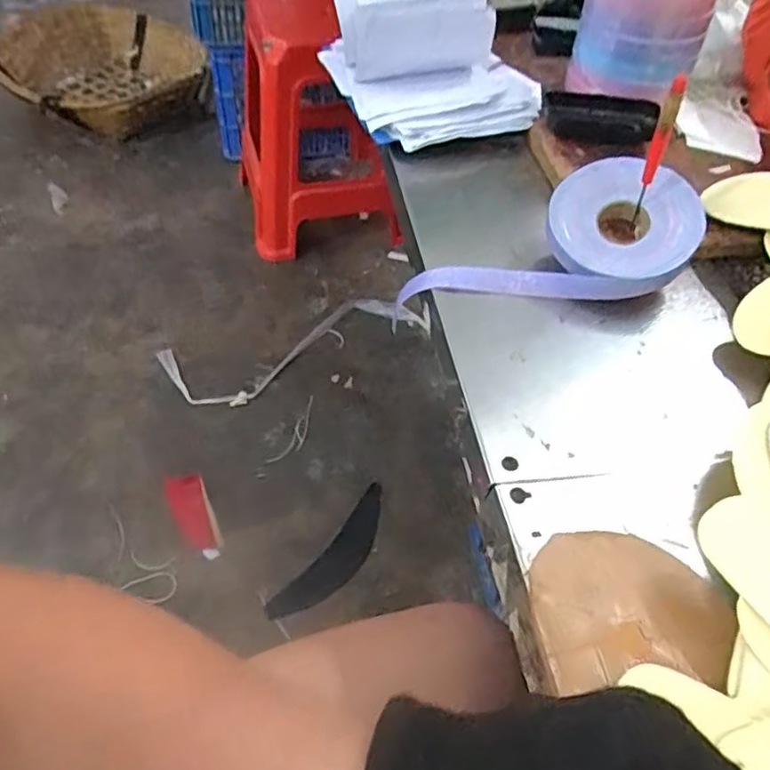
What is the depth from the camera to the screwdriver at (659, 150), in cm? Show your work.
Edge pixels: (681, 73), (632, 226)
Actual size across the view ≈ 11.9 cm
Size in pixels = √((681 − 632)² + (226 − 73)²) = 161 px
Focal length ≈ 650 px
Distance = focal length × actual size / size in pixels = 650 × 11.9 / 161 = 48.0 cm
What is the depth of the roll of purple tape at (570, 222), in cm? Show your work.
Edge pixels: (414, 276), (681, 270)
Actual size across the view ≈ 20.2 cm
Size in pixels = √((681 − 414)² + (276 − 270)²) = 267 px
Distance = focal length × actual size / size in pixels = 650 × 20.2 / 267 = 49.2 cm
